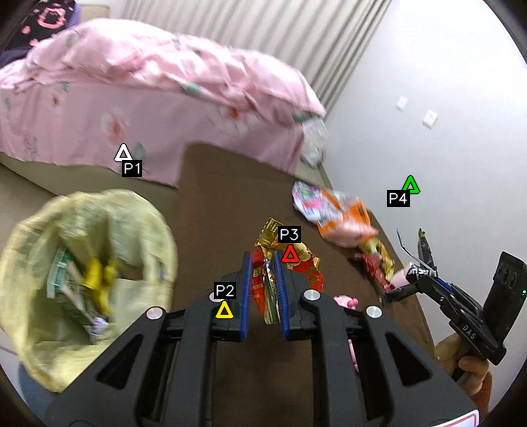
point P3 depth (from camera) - 0.126 meters
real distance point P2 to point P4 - 1.149 meters
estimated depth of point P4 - 0.863 meters
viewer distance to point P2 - 0.072 meters
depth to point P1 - 0.441 meters
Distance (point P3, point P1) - 0.535 meters
